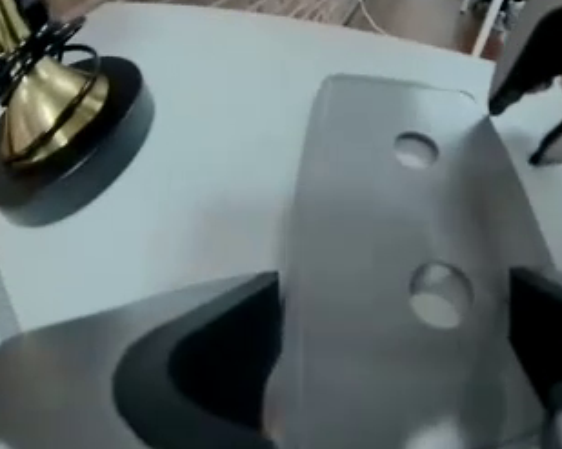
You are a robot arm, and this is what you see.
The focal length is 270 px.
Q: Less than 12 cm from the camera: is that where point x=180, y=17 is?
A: no
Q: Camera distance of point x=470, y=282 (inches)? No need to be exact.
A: about 4 in
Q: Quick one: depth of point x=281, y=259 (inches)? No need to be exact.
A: about 5 in
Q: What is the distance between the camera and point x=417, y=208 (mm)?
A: about 103 mm
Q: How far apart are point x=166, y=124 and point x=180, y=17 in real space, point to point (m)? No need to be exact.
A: about 0.18 m
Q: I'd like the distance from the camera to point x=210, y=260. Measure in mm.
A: about 127 mm
